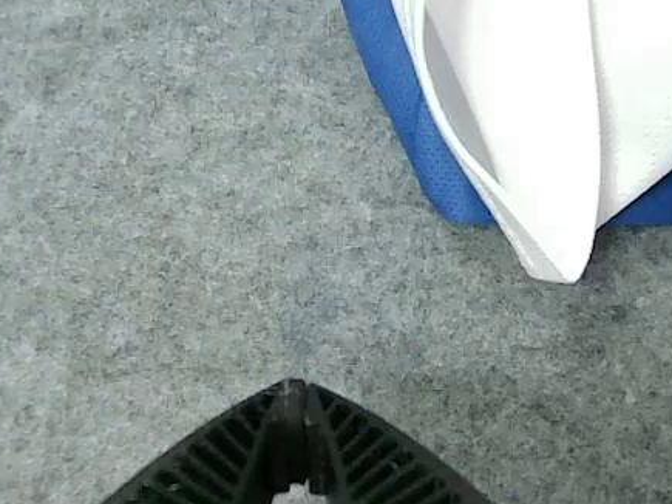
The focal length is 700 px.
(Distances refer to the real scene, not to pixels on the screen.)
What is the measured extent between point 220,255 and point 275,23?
6.4cm

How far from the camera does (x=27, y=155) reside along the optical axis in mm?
179

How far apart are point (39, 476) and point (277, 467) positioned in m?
0.07

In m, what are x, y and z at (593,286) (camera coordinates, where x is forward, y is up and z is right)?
(0.154, -0.008, 0.056)

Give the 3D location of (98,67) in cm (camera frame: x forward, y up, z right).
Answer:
(18.6, 4.8, -6.2)

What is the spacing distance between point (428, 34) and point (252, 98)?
5.7cm

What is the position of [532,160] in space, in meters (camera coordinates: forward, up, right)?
(0.134, 0.017, 0.037)

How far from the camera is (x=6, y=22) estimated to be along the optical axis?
0.19 meters

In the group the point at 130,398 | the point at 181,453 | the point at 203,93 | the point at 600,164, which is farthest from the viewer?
the point at 203,93

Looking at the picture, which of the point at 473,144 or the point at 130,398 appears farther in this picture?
the point at 130,398

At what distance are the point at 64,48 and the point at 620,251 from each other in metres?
0.15

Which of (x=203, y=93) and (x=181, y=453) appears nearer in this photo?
(x=181, y=453)

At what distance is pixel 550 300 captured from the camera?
0.15 m

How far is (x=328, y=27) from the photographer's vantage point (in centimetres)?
18.2

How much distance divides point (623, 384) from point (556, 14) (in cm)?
7.5

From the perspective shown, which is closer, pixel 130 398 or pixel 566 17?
pixel 566 17

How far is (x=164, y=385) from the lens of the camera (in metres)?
0.16

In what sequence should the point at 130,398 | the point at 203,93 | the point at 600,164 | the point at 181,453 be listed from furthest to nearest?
the point at 203,93
the point at 130,398
the point at 600,164
the point at 181,453

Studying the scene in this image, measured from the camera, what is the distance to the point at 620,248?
6.15 inches

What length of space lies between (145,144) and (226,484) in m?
0.10

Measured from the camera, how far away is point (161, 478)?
100mm

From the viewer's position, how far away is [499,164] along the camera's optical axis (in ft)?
0.45

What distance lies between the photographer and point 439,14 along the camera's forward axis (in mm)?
137
